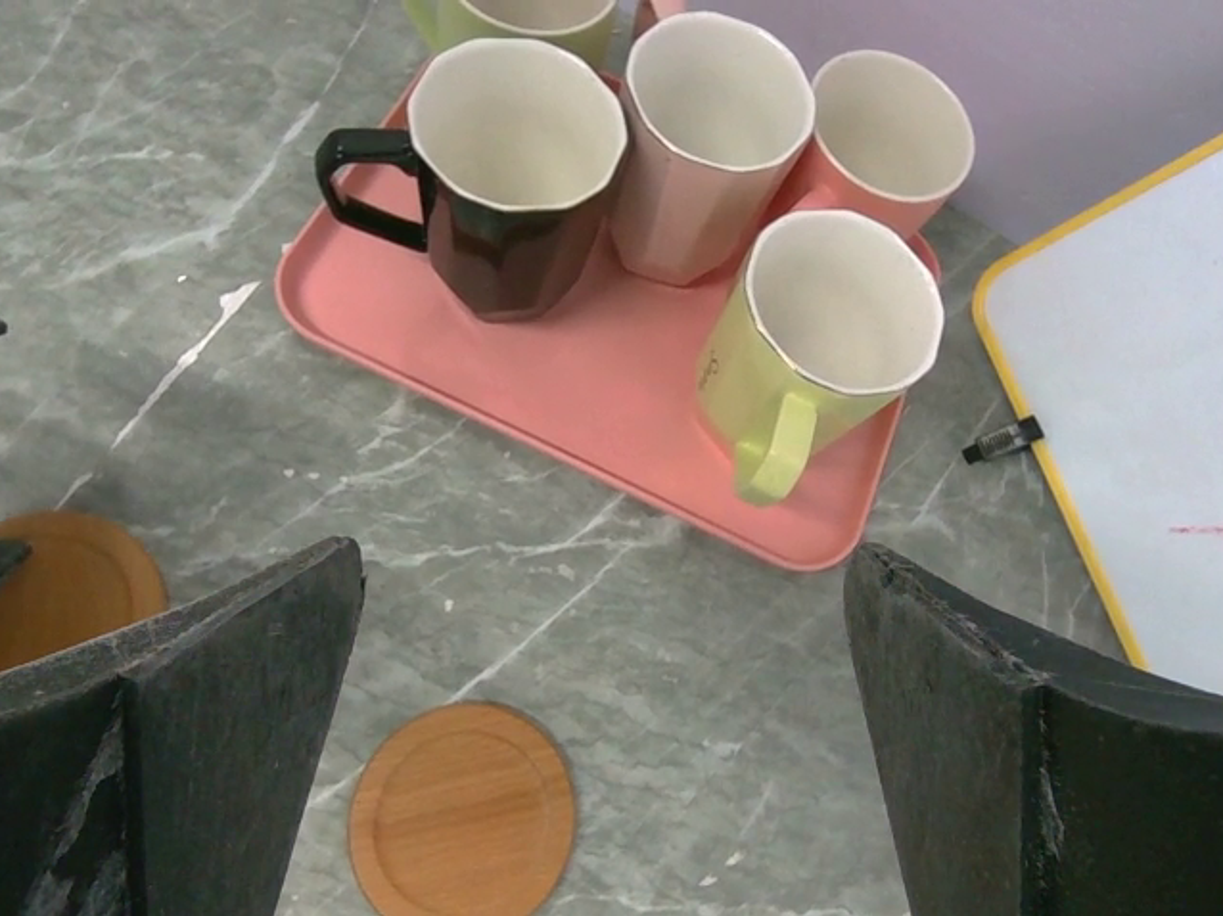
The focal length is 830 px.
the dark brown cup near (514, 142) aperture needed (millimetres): 87
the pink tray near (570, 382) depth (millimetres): 411
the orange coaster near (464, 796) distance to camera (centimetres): 33.6
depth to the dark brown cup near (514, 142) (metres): 0.334
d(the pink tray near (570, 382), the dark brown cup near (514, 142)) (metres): 0.119
